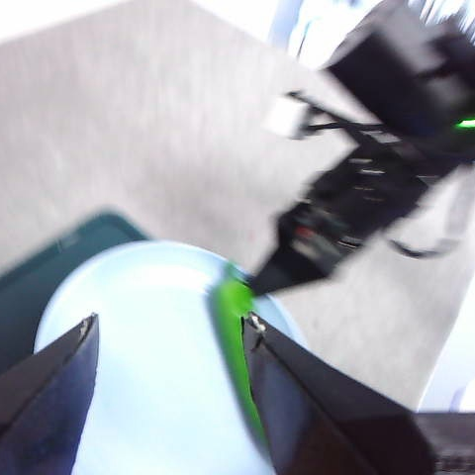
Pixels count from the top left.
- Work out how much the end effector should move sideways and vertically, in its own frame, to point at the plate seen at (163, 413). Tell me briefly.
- It's 0.008m left and 0.163m down in the gripper's frame.
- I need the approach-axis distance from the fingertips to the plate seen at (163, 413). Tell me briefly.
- About 0.157m, forward only.
